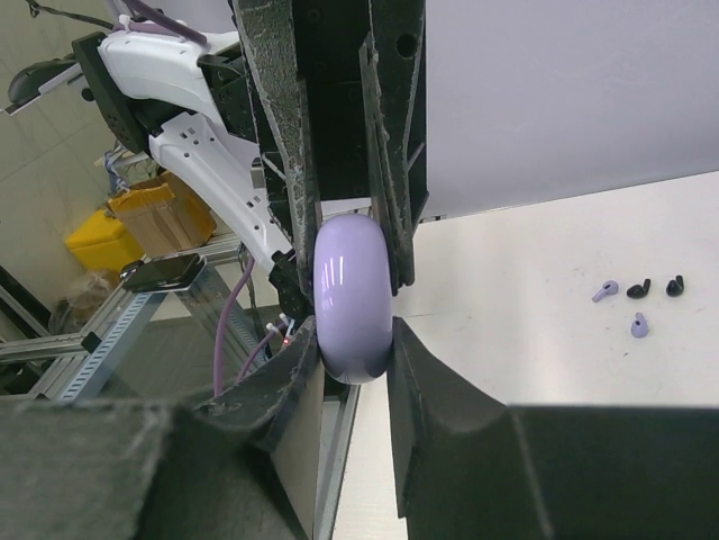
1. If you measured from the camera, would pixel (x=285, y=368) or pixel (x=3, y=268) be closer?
Pixel (x=285, y=368).
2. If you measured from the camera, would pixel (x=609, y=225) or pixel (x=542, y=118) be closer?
Pixel (x=609, y=225).
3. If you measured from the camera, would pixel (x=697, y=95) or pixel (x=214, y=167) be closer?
Pixel (x=214, y=167).
